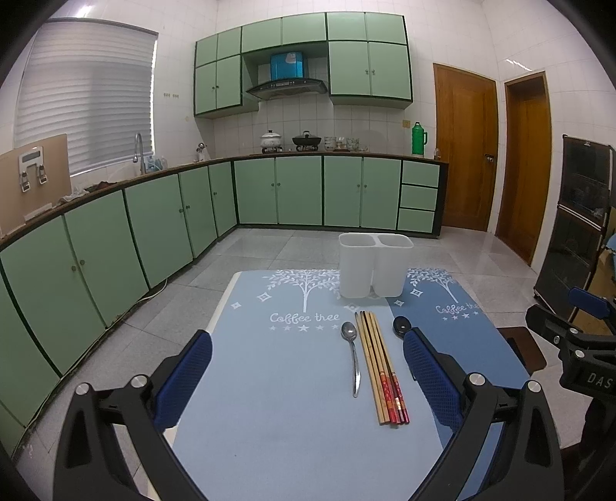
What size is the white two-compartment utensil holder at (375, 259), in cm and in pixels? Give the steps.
Real size ~ 13.2 cm
Edge pixels: (376, 233), (376, 293)
Apparent size = 293 - 233 = 60 px
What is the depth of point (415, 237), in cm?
220.5
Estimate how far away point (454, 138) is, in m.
2.09
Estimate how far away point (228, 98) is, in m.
1.99
